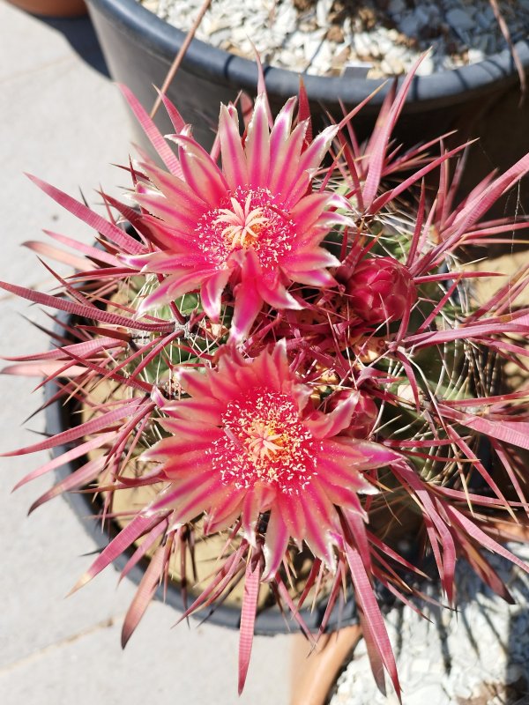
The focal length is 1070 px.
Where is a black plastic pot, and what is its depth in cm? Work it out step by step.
Pixel: (174, 592)
Opposite edges: (47, 431), (335, 629)
Span in the image = √((335 - 47)² + (629 - 431)²) = 349 px
True span ≈ 12.2 cm
Depth = focal length · true span / span in the image = 1070 · 12.2 / 349 = 37.4 cm
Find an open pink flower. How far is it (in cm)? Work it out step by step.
Pixel: (262, 456)
Opposite edges: (165, 404), (362, 510)
Span in the image = √((362 - 165)² + (510 - 404)²) = 224 px
True span ≈ 5.2 cm
Depth = focal length · true span / span in the image = 1070 · 5.2 / 224 = 24.8 cm
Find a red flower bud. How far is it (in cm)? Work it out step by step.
Pixel: (381, 290)
Opposite edges: (348, 295), (414, 285)
Span in the image = √((414 - 348)² + (295 - 285)²) = 67 px
True span ≈ 1.7 cm
Depth = focal length · true span / span in the image = 1070 · 1.7 / 67 = 27.1 cm
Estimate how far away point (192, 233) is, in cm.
26.2
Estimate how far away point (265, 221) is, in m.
0.26
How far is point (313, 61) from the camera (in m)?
0.43
